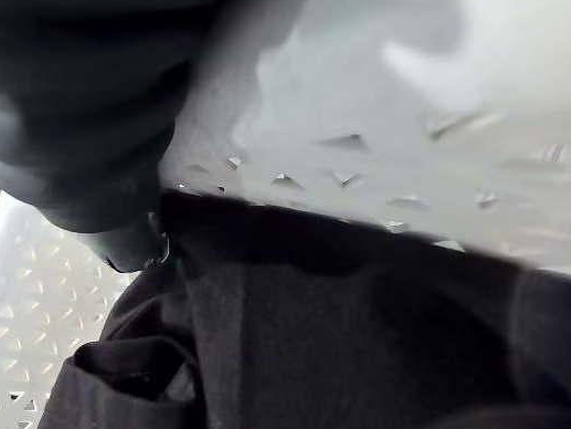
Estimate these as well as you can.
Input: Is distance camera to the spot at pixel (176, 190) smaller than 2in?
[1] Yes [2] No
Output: 2
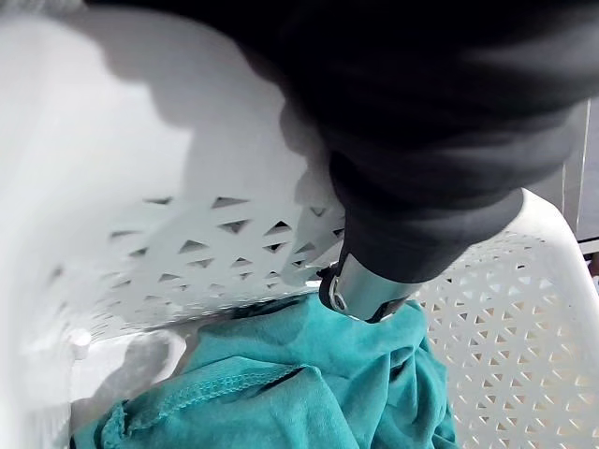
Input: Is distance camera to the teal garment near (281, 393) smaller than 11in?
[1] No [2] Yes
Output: 2
